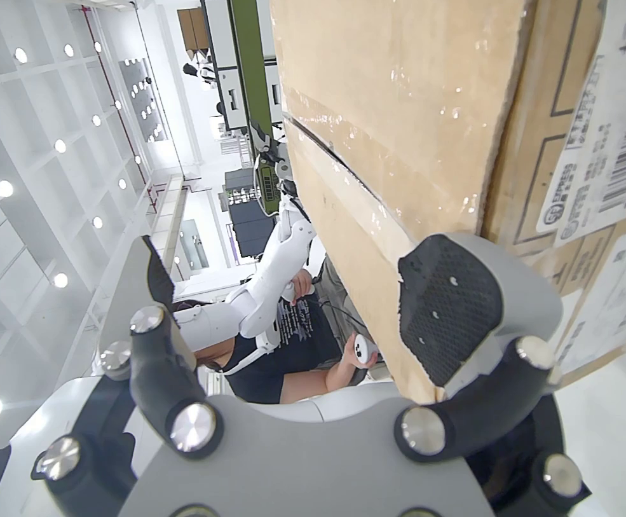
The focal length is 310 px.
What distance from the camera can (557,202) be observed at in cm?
8.0

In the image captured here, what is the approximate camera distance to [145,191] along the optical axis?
6593mm

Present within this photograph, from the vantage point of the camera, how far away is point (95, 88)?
5616 millimetres

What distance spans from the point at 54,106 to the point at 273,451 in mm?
6883

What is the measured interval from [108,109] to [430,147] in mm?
7988

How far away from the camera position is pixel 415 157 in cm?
10.3

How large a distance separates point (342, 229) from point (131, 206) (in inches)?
291.12

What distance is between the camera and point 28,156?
416.9 cm

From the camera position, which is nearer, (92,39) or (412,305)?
(412,305)

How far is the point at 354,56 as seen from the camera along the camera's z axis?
126 mm

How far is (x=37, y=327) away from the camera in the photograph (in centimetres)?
410.6

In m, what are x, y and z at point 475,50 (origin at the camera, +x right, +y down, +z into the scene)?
(0.038, -0.049, 0.063)

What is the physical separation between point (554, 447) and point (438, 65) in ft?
0.319

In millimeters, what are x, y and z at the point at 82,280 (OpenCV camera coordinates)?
(-3670, 349, 4785)

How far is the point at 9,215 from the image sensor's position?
418.8cm

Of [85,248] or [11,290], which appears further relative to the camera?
[85,248]

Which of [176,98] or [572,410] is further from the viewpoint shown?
[176,98]

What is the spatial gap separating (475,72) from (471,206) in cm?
3.5

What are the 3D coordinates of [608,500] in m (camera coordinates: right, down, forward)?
(0.252, 0.210, 0.241)

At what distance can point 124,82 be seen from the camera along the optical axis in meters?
5.921

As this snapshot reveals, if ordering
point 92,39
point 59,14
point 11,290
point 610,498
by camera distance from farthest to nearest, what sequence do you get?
1. point 92,39
2. point 59,14
3. point 11,290
4. point 610,498

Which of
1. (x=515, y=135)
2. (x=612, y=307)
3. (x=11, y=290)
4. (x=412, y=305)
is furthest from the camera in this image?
(x=11, y=290)

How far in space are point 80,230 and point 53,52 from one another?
3.199 m
